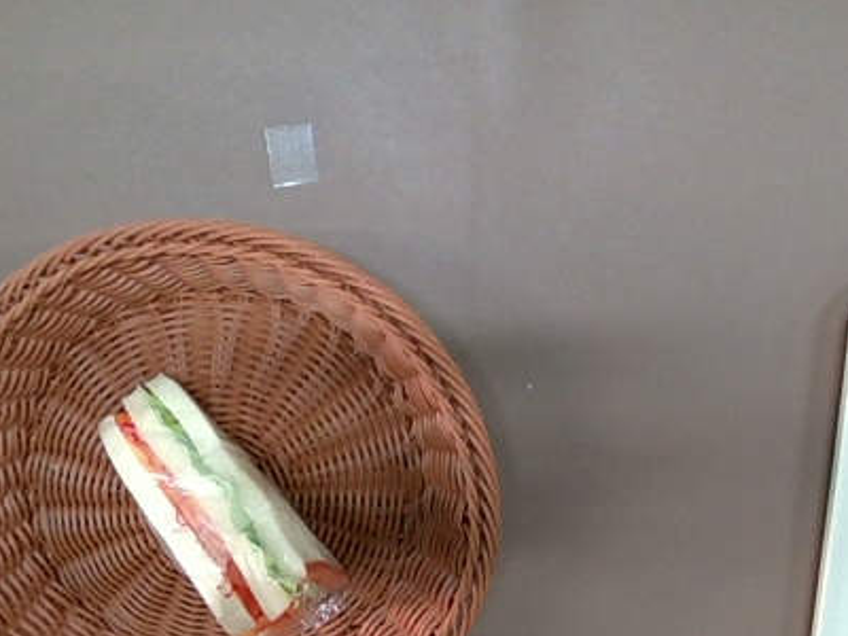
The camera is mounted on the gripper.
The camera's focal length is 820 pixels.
Is it a mistake to think the round reddish-brown basket located at (24,620) is smaller in real life than the sandwich?
Answer:
yes
In a largest-first ranking, would it be wrong to place the sandwich behind the round reddish-brown basket located at (24,620)?
Answer:
no
To keep a napkin apart from the sandwich, which side of the photo, left or right, should it be placed on?
Answer:
right
With pixel columns counted from the left edge, is the centre column minus the sandwich's column positive or negative?
Answer:
positive
